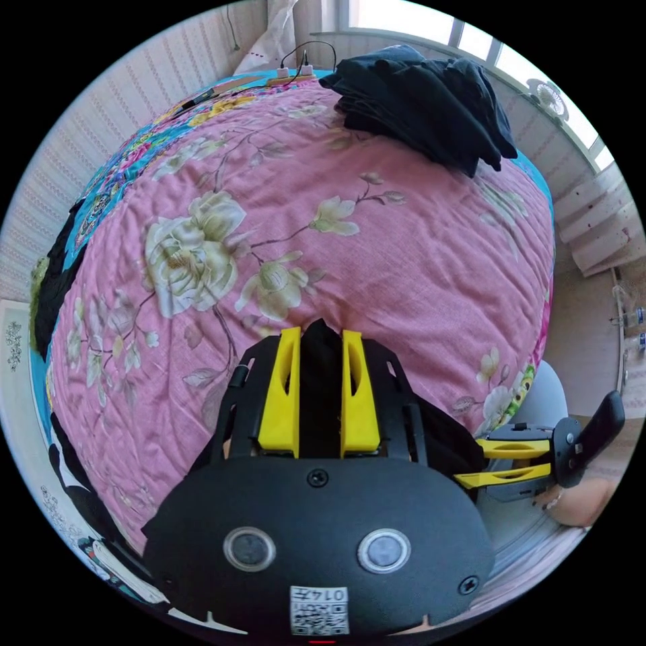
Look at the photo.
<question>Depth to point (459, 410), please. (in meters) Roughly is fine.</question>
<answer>0.20 meters.</answer>
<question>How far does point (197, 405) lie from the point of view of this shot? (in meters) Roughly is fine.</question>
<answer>0.22 meters.</answer>
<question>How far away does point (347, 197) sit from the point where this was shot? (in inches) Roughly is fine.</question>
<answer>10 inches.</answer>
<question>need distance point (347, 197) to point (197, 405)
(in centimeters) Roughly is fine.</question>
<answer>38 centimeters.</answer>
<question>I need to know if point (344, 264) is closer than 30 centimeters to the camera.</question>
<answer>Yes.</answer>
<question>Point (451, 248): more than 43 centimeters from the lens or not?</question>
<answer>No.</answer>
